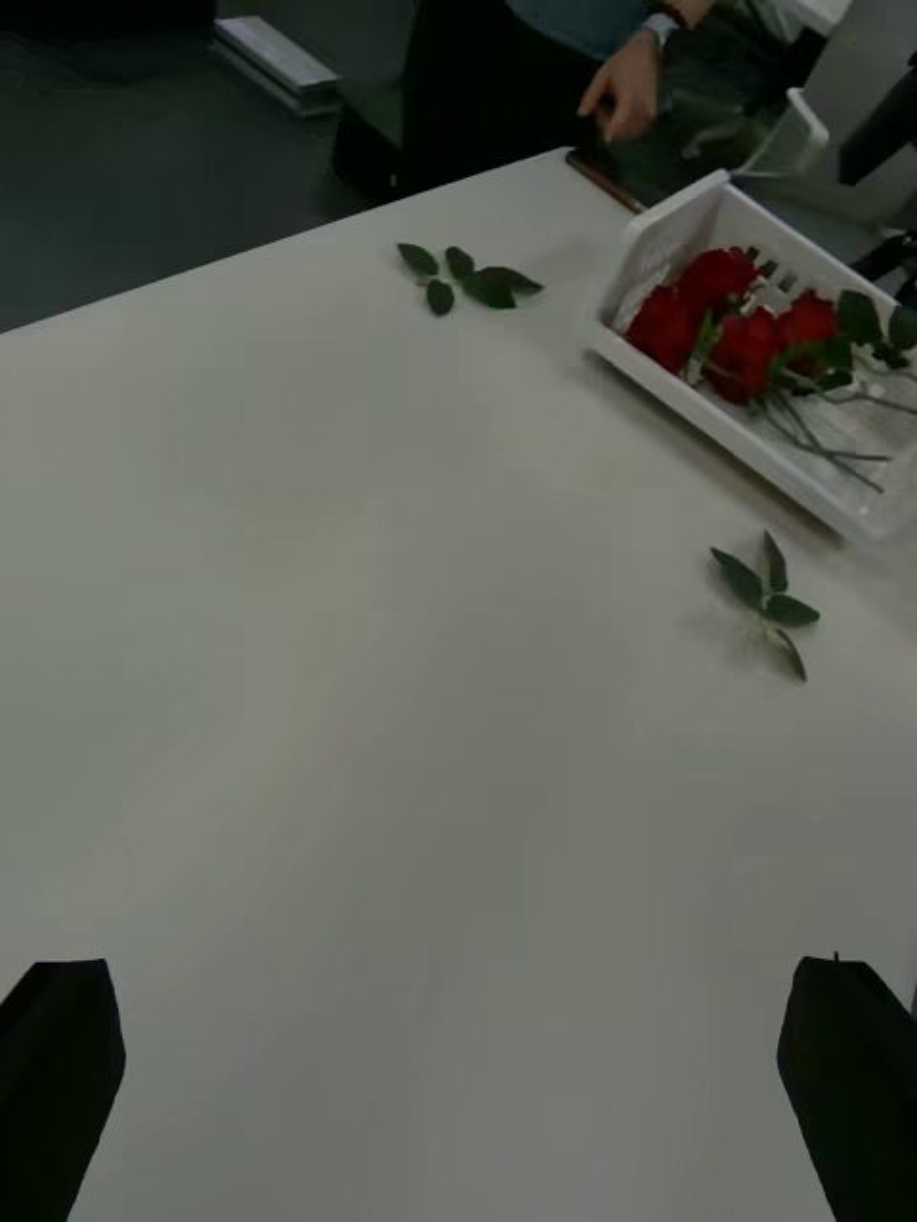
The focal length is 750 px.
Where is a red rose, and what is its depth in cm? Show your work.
Location: (663, 329)
Edge pixels: (641, 308), (692, 345)
Apparent span = sqrt((692 - 641)**2 + (345 - 308)**2) = 63 px
Real span ~ 5.9 cm
Distance from the camera = focal length * real span / apparent span = 750 * 5.9 / 63 = 70.2 cm
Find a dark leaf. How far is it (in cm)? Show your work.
Location: (740, 579)
Edge pixels: (719, 549), (762, 606)
Apparent span = sqrt((762 - 719)**2 + (606 - 549)**2) = 71 px
Real span ~ 5.7 cm
Distance from the camera = focal length * real span / apparent span = 750 * 5.7 / 71 = 60.2 cm
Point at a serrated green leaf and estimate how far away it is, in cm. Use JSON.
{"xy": [419, 260], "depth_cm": 70.5}
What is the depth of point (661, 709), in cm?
51.9
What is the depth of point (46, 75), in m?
2.00
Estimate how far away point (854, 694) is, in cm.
59.5
